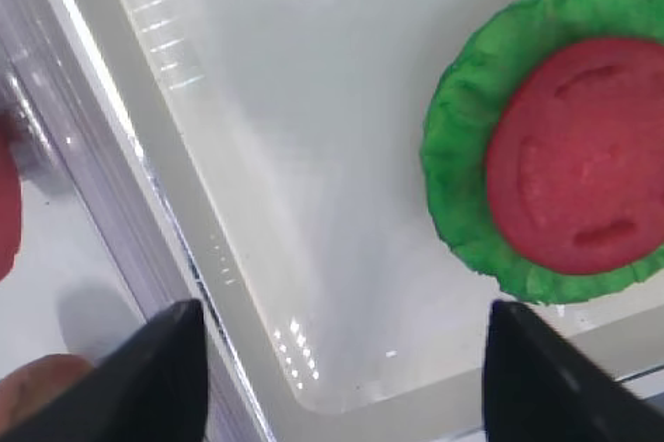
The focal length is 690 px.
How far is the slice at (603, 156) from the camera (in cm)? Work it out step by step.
Physical size ≈ 8.3 cm
Edge pixels: (546, 266), (663, 44)
Apparent size = √((663 - 546)² + (266 - 44)²) = 251 px
Distance = focal length × physical size / apparent size = 690 × 8.3 / 251 = 22.8 cm
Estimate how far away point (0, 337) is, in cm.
26.7
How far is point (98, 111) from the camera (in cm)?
24.2
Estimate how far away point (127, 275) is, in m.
0.264
